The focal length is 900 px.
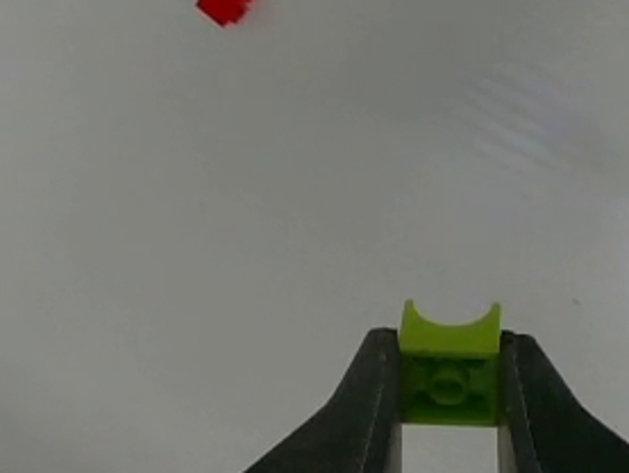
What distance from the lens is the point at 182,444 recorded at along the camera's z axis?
34.7cm

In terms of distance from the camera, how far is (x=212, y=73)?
264 millimetres

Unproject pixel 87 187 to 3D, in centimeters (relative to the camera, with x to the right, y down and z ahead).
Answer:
(-7.1, -1.6, 30.1)

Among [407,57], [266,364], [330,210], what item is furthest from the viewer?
[266,364]

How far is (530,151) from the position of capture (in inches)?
9.40

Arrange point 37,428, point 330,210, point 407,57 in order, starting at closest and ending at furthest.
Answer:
1. point 407,57
2. point 330,210
3. point 37,428

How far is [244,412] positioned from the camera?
0.327 metres

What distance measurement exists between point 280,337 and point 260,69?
0.093 m

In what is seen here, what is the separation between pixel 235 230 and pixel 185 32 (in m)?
0.063

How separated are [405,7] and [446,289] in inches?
3.42

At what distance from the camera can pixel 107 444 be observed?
36.1 cm

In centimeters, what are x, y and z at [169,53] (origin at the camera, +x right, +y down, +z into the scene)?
(-4.1, -5.2, 26.5)

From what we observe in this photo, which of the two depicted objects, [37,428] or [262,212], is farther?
[37,428]

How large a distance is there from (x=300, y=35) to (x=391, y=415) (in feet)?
0.525

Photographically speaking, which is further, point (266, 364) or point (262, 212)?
point (266, 364)

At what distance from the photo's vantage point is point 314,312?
0.964ft

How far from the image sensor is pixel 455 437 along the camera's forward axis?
11.77 inches

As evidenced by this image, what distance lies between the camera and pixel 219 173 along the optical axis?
28.0 cm

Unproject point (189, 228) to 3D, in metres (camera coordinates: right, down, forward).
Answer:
(-0.038, -0.003, 0.294)

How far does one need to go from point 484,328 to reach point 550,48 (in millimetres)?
110

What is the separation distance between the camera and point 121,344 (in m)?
0.332

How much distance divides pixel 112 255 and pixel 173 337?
0.035 m
